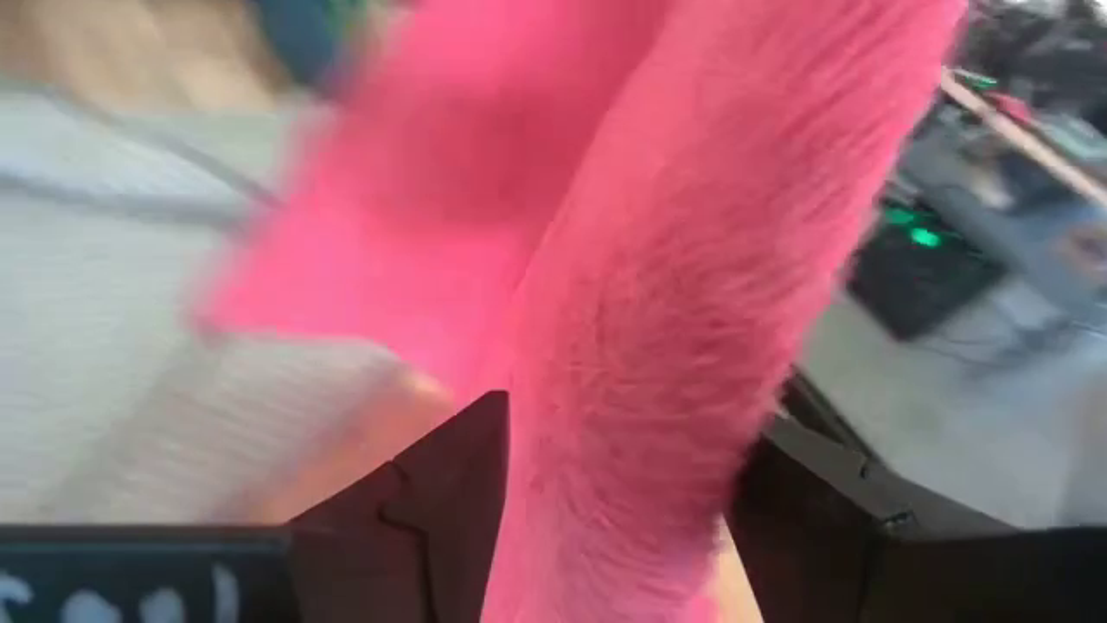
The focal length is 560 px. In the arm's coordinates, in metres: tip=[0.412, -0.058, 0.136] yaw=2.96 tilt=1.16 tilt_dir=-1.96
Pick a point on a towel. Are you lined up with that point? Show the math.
Towel: at (694, 260)
Where the gripper would land if lowered vertically: (610, 411)
Error right in the picture ~ -0.009 m (measured parallel to the ground, though from here the point appears right of the landing spot)
Error up in the picture ~ -0.001 m
Picture right, in the arm's axes = (cos(yaw), sin(yaw)) = (cos(2.96), sin(2.96)) = (-0.984, 0.181)
Picture up, in the arm's axes = (-sin(yaw), cos(yaw)) = (-0.181, -0.984)
Move = error right * picture right + error up * picture up = -0.009 * (-0.984, 0.181) + (-0.001) * (-0.181, -0.984) = (0.009, -0.001) m
Goal = tip + move = (0.412, -0.058) + (0.009, -0.001) = (0.421, -0.059) m
Length of the move = sqrt(0.009**2 + (-0.001)**2) = 0.009 m
Lined up (within 0.02 m)? 0.009 < 0.02, so yes
